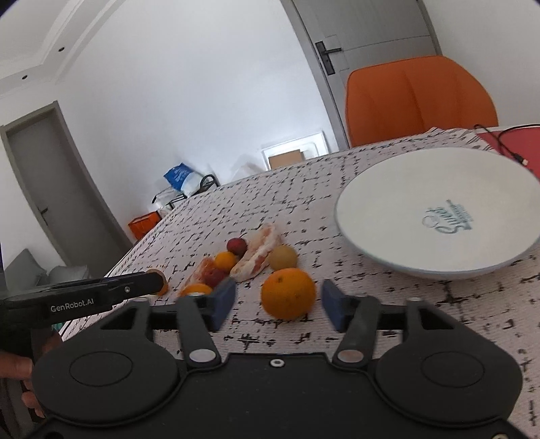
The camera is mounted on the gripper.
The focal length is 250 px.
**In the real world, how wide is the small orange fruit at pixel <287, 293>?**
The small orange fruit at pixel <287, 293> measures 4.1 cm across.

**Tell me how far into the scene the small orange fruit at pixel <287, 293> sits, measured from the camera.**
The camera is separated from the small orange fruit at pixel <287, 293> by 17.5 cm.

